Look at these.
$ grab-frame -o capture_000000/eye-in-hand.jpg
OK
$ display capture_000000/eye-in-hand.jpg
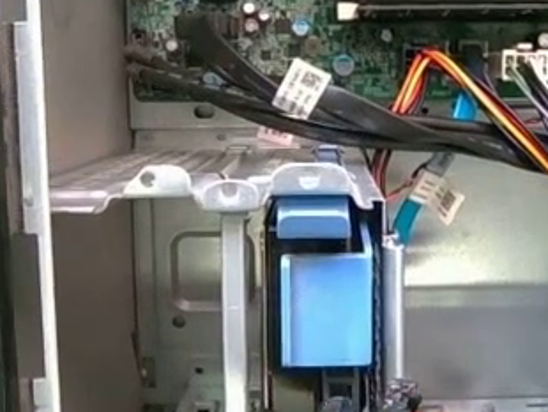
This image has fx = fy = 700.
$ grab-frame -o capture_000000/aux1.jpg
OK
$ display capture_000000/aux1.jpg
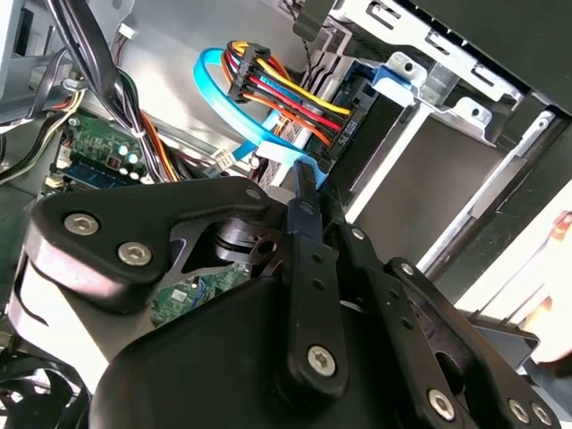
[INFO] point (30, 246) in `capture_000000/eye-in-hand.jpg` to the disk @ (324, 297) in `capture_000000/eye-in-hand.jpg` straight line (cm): 7
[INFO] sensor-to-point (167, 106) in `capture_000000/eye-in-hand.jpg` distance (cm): 31
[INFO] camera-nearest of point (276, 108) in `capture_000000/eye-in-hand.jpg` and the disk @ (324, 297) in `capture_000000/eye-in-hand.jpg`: disk @ (324, 297) in `capture_000000/eye-in-hand.jpg`
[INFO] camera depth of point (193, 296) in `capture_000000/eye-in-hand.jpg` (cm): 33
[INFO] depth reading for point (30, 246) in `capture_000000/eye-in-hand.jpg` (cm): 15
